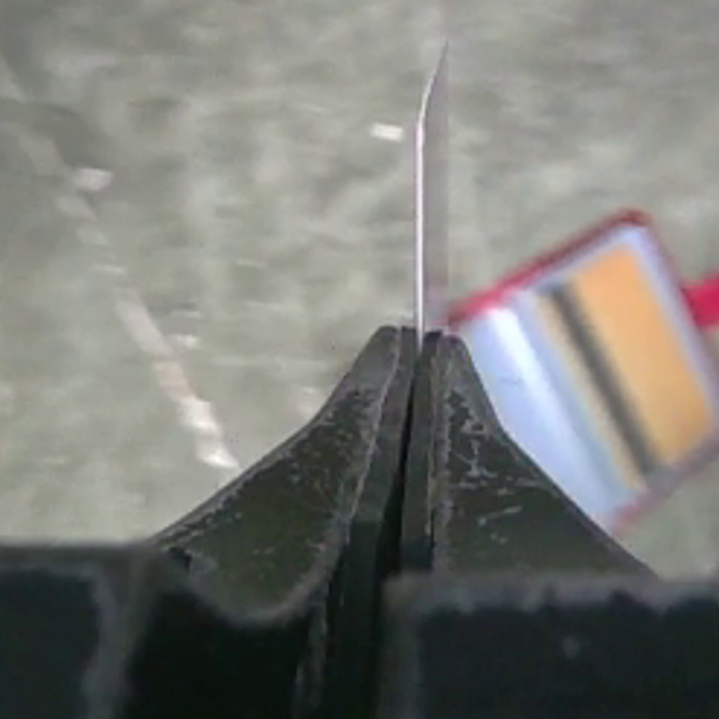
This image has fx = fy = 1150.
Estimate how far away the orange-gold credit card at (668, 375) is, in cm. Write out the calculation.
True span ≈ 10.4 cm
Edge pixels: (589, 234), (713, 455)
Apparent span = sqrt((713 - 589)^2 + (455 - 234)^2) = 253 px
Depth = focal length * true span / apparent span = 1150 * 10.4 / 253 = 47.3 cm
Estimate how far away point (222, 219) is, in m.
0.39
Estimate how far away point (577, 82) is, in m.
0.48
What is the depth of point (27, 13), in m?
0.37
